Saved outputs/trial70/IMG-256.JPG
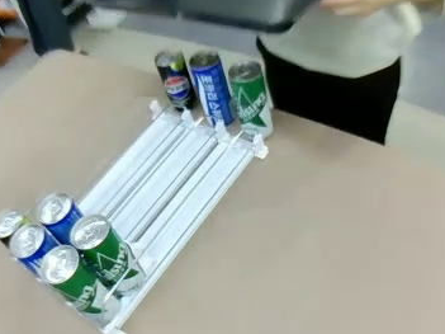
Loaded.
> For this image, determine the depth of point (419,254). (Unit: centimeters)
57.4
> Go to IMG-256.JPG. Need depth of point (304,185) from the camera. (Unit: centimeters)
68.6
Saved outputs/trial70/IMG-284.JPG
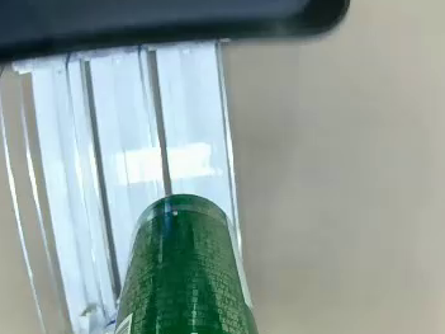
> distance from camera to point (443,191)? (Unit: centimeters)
51.4
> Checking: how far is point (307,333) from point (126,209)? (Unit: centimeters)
26.6
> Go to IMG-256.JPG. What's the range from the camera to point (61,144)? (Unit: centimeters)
88.1
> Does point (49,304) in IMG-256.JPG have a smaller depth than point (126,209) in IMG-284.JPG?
nope
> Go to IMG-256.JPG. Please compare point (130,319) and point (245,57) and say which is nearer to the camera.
point (130,319)
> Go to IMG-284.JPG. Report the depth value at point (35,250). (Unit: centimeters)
53.0
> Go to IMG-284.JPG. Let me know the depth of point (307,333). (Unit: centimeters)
53.5
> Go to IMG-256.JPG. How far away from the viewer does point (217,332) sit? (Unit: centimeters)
56.5
